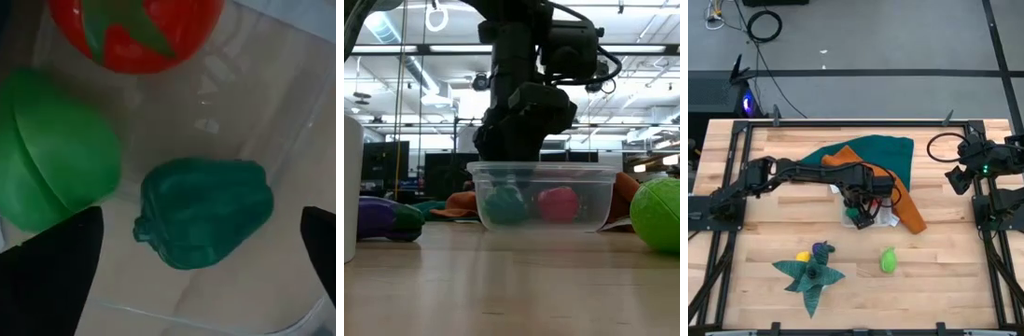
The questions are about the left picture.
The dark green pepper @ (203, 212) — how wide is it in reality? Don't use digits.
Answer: Fifty-four millimetres.
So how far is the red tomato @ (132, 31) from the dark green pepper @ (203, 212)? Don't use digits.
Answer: Sixty-eight millimetres.
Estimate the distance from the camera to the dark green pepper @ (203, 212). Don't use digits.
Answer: One hundred seventeen millimetres.
